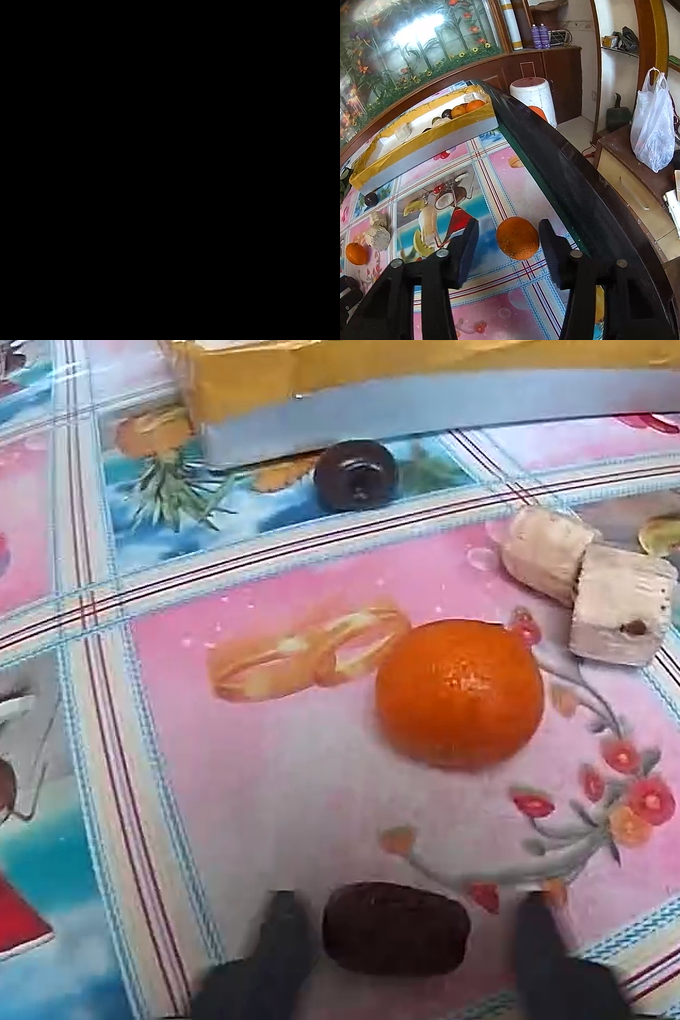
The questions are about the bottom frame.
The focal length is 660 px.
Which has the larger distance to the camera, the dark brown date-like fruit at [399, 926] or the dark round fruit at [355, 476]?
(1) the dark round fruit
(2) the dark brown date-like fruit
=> 1
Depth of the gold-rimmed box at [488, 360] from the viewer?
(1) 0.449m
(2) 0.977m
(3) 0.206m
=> 3
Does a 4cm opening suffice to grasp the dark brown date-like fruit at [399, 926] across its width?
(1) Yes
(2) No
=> 1
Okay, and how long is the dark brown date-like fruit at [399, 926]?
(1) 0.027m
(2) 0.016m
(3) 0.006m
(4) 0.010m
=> 1
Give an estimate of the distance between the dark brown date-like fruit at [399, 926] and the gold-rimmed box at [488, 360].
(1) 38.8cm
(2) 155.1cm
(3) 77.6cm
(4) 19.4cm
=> 4
